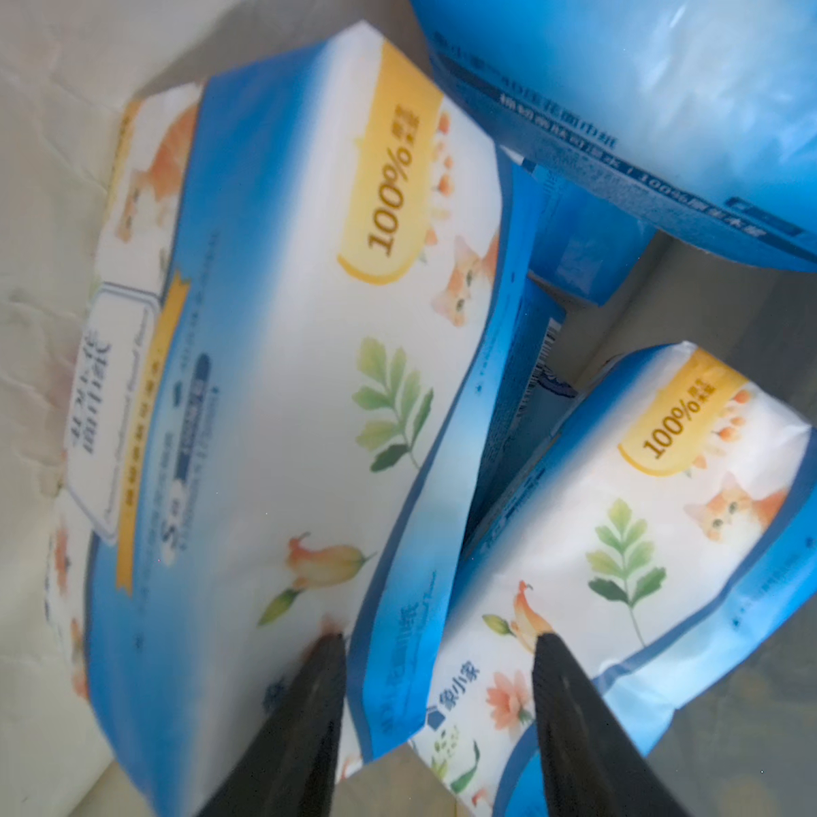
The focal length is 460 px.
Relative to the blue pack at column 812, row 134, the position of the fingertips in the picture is lower.
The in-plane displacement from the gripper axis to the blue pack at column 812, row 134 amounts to 7.2 cm right and 9.1 cm up.
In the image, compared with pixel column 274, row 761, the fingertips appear higher.
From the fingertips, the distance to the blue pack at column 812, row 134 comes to 12.3 cm.
